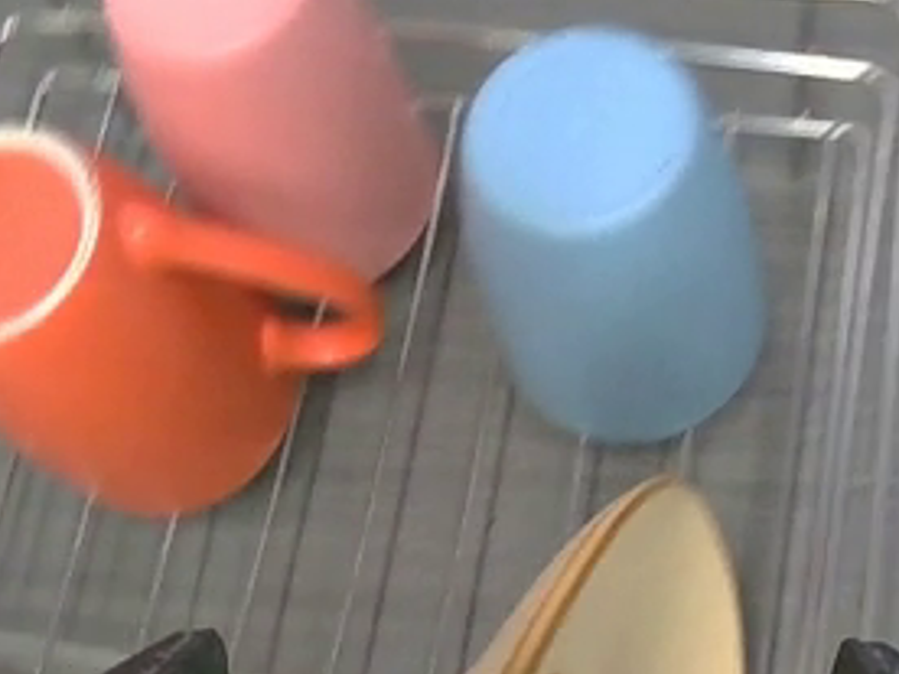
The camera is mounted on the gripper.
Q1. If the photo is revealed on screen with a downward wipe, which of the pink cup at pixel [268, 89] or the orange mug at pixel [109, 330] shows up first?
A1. the pink cup

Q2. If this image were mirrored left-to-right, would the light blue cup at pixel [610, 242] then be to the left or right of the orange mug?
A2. left

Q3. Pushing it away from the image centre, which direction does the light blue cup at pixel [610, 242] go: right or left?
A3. right

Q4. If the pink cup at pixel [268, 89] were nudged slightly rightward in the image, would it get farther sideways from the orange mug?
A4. yes

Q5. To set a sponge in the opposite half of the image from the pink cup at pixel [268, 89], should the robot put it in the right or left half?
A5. right

